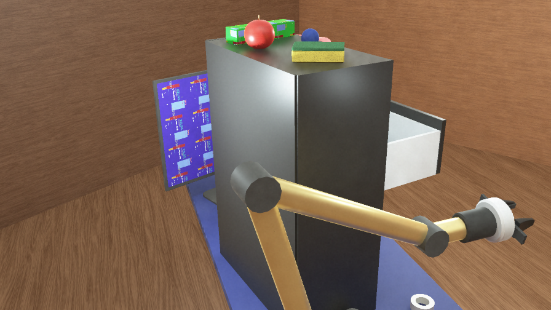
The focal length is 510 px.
The segment joining the ball located at (310, 35) and the sponge located at (318, 52) has a length of 139 mm.
Seen from the camera, the sponge located at (318, 52) lies at a depth of 968 mm.
The vector from the surface at (303, 130) to the surface at (500, 211) has a length of 387 mm.
In this photo, of the surface at (265, 214) and the surface at (360, 264), the one closer to the camera is the surface at (265, 214).
The real-world distance between the surface at (253, 277) and the surface at (264, 270) is approximately 85 mm.
From the lens, the surface at (303, 130) is about 933 mm away.
